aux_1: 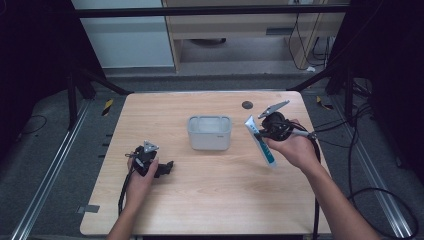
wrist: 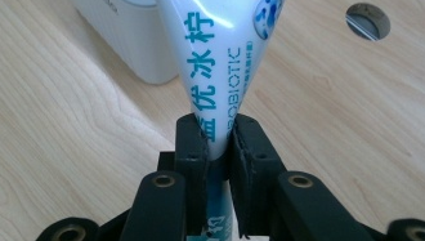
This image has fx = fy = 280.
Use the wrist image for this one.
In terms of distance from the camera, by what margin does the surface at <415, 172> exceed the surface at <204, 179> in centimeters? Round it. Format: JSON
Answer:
{"answer_cm": 19}
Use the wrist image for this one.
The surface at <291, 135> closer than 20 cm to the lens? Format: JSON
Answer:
{"answer": false}
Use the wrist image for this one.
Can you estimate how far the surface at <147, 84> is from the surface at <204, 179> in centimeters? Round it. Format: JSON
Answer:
{"answer_cm": 20}
